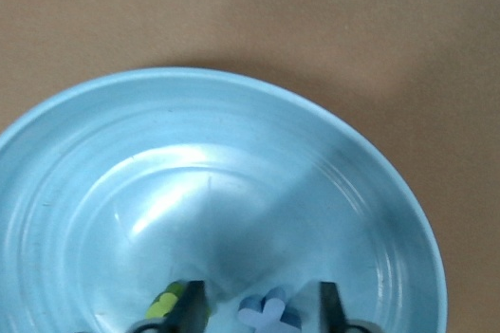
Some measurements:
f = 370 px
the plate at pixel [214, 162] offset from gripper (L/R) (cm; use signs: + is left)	+1.8
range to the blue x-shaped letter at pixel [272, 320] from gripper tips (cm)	0.6
